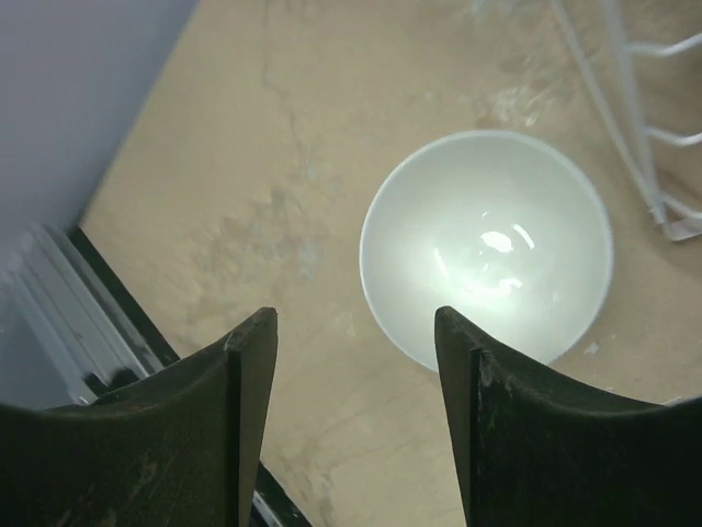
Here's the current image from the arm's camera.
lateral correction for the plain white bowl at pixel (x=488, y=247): right
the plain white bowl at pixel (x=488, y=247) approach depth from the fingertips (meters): 0.08
